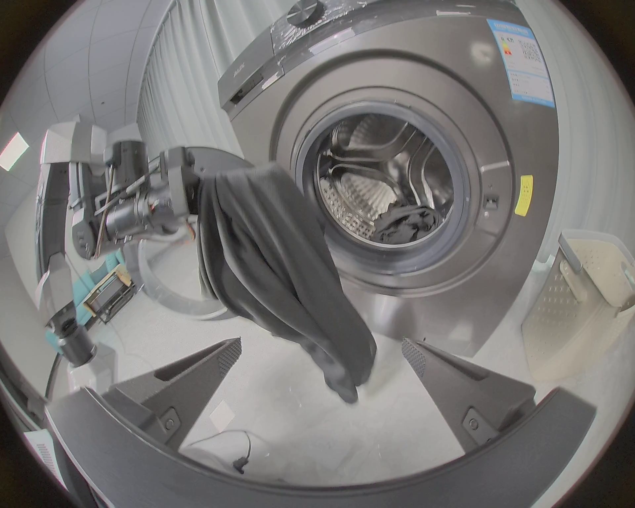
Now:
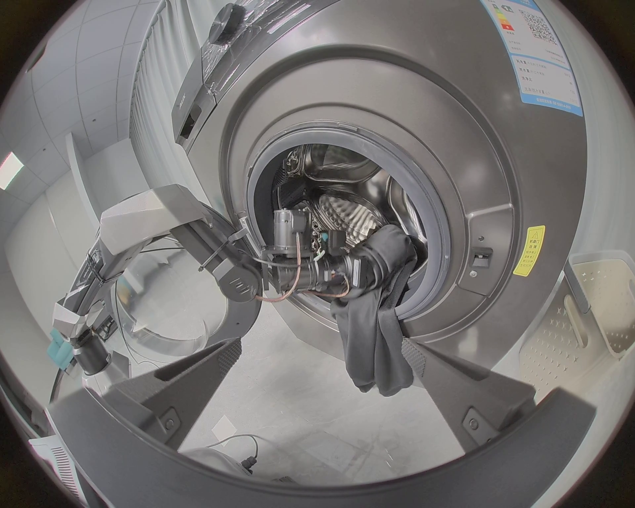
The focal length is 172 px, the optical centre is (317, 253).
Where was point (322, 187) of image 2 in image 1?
[346, 165]
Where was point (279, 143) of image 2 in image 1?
[343, 110]
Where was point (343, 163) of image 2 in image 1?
[368, 144]
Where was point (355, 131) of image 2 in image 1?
[404, 106]
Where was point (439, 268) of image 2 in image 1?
[462, 209]
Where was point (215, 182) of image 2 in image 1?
[261, 145]
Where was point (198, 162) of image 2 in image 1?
[245, 128]
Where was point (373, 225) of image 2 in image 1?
[392, 200]
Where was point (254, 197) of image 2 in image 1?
[305, 158]
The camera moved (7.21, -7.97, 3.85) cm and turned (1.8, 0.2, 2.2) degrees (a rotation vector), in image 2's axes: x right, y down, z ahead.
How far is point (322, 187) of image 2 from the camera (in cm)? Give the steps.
In image 1: (346, 165)
Lens distortion: too large to triangulate
Depth ≈ 52.2 cm
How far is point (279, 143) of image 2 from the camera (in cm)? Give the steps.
In image 1: (343, 110)
Lens distortion: too large to triangulate
Depth ≈ 17.5 cm
